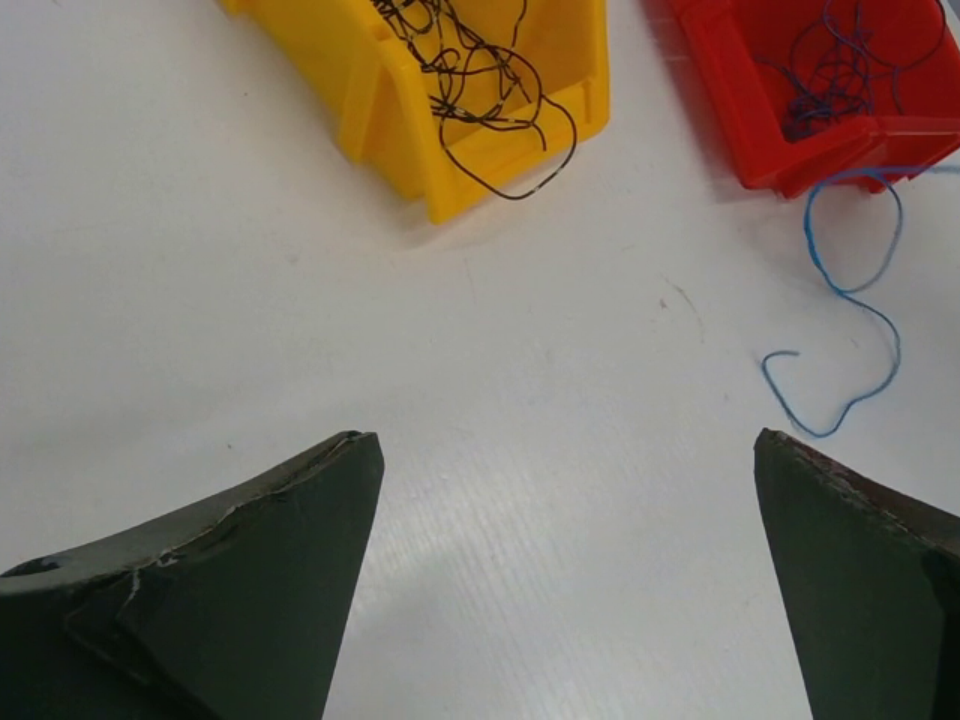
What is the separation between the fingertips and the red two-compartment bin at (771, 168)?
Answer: Something like 0.278 m.
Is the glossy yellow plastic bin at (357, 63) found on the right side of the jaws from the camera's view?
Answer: No.
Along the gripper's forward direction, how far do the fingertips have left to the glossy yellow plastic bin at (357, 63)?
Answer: About 0.162 m, forward only.
